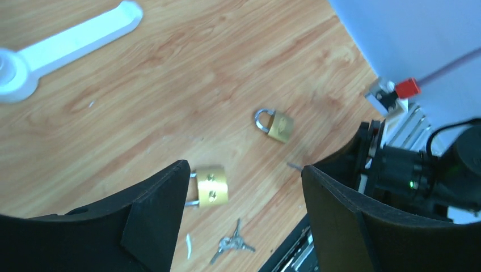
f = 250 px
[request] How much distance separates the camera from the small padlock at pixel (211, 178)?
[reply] Roughly 36.8 cm.
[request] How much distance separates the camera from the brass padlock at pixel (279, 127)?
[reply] Roughly 42.9 cm.
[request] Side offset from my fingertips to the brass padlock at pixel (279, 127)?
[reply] 5.8 cm right.
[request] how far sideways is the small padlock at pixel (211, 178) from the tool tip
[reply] 5.2 cm left.
